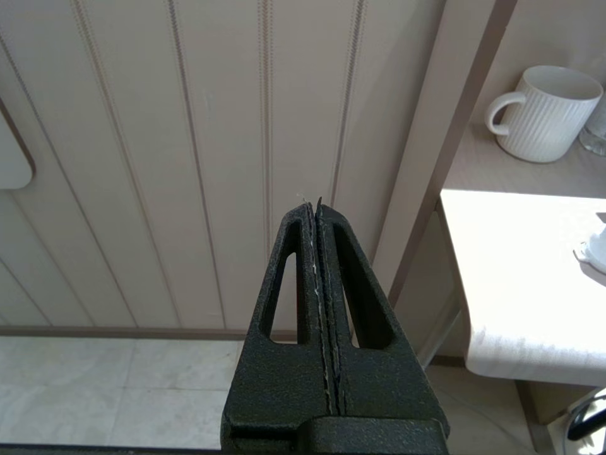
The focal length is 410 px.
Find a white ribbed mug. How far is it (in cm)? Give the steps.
Pixel: (552, 100)
Opposite edges: (511, 154), (567, 68)
Size in pixels = √((567 - 511)² + (154 - 68)²) = 103 px
Actual size ≈ 12.6 cm
Distance = focal length × actual size / size in pixels = 410 × 12.6 / 103 = 50.2 cm
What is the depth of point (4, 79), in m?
0.61
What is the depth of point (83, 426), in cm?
98.1
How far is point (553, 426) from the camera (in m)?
1.01
